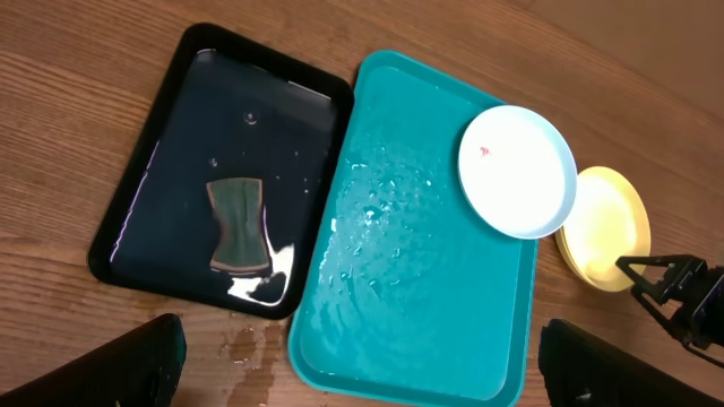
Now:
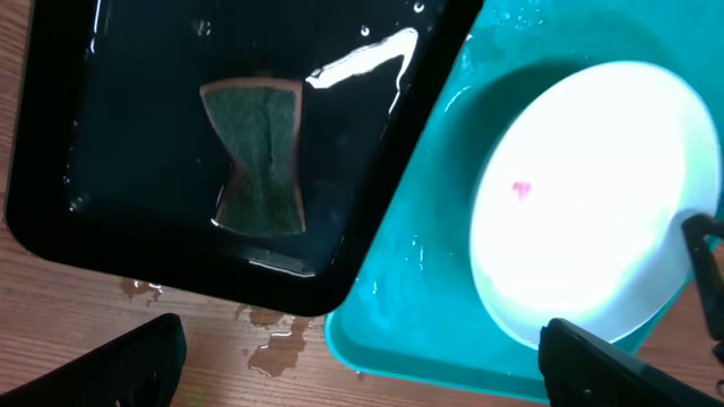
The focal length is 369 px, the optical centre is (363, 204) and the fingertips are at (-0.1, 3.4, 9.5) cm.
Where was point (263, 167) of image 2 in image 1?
[242, 223]
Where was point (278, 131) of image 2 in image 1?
[251, 202]
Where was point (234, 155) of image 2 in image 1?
[224, 220]
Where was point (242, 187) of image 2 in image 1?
[228, 237]
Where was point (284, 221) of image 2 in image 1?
[255, 258]
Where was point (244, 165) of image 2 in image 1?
[230, 223]
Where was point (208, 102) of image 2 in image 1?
[211, 188]
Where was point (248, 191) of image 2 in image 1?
[232, 239]
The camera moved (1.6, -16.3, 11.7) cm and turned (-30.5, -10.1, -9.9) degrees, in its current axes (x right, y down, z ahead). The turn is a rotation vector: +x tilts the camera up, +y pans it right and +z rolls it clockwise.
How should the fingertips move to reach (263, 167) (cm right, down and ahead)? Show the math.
In image 1: (242, 223)
Lens distortion: small
Corrected for the turn = (242, 223) rotated by (30.5, 10.1, 9.9) degrees = (317, -3)
Parallax in y = -3 − 167 = -170 px
Pixels from centre = -3 − 204 = -207 px
Depth = (focal length × move down − pixels from centre × move ahead) ÷ parallax = (369 × (-16.3) − (-207) × 11.7) ÷ (-170) = (-6014.7 − (-2421.9)) ÷ (-170) = -3592.8 ÷ (-170) = 21.1 cm
Right of the camera = (x − centre x) × depth ÷ focal length = (263 − 363) × 21.1 ÷ 369 = -5.7 cm
Down from the camera = (y − centre y) × depth ÷ focal length = (167 − 204) × 21.1 ÷ 369 = -2.1 cm
Offset = (right, down, depth) − fingertips = (-5.7, -2.1, 21.1) − (-0.1, 3.4, 9.5) = (-5.6, -5.5, 11.6) cm
Is that point where the fingertips would close? no
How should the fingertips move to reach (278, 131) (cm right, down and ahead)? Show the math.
In image 1: (251, 202)
Lens distortion: small
Corrected for the turn = (251, 202) rotated by (30.5, 10.1, 9.9) degrees = (328, -29)
Parallax in y = -29 − 131 = -160 px
Pixels from centre = -29 − 204 = -233 px
Depth = (focal length × move down − pixels from centre × move ahead) ÷ parallax = (369 × (-16.3) − (-233) × 11.7) ÷ (-160) = (-6014.7 − (-2726.1)) ÷ (-160) = -3288.6 ÷ (-160) = 20.6 cm
Right of the camera = (x − centre x) × depth ÷ focal length = (278 − 363) × 20.6 ÷ 369 = -4.7 cm
Down from the camera = (y − centre y) × depth ÷ focal length = (131 − 204) × 20.6 ÷ 369 = -4.1 cm
Offset = (right, down, depth) − fingertips = (-4.7, -4.1, 20.6) − (-0.1, 3.4, 9.5) = (-4.6, -7.5, 11.1) cm
Is that point where the fingertips would close? no
